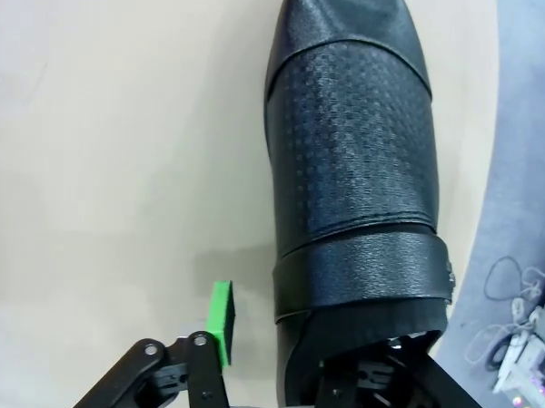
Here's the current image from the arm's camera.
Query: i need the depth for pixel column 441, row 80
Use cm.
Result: 17.1 cm.
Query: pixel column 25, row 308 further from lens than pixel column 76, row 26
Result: Yes.
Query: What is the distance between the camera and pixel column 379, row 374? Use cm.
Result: 9.0 cm.
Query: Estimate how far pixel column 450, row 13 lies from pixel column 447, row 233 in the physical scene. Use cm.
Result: 14.4 cm.
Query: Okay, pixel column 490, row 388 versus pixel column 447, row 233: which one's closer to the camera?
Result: Pixel column 447, row 233.
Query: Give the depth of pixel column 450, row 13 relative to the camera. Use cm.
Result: 15.9 cm.
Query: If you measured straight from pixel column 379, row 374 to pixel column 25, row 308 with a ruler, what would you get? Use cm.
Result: 23.9 cm.
